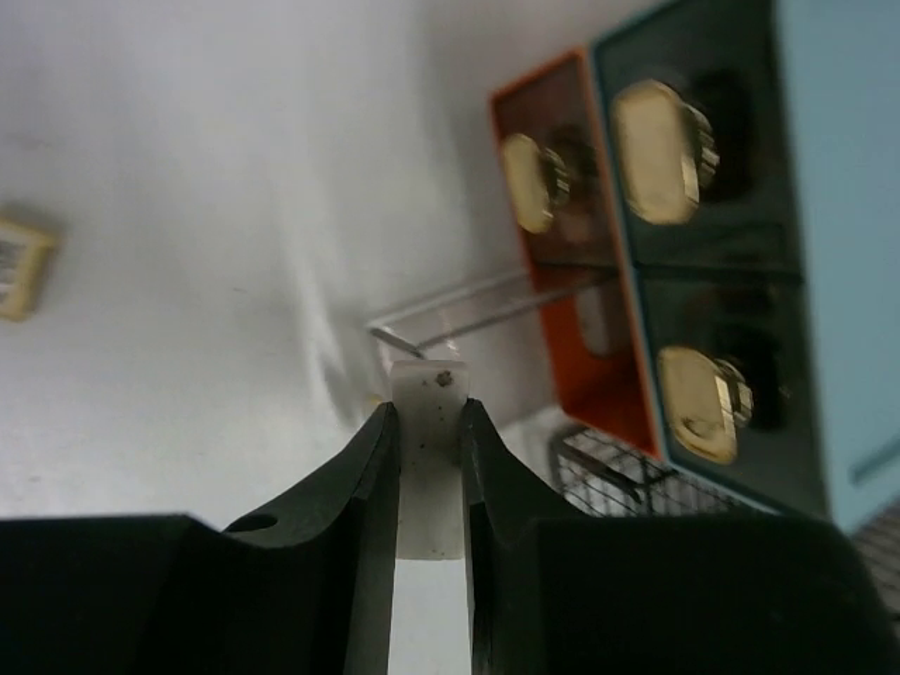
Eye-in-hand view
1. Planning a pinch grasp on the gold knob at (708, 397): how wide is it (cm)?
2.7 centimetres
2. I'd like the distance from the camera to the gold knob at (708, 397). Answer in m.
0.175 metres
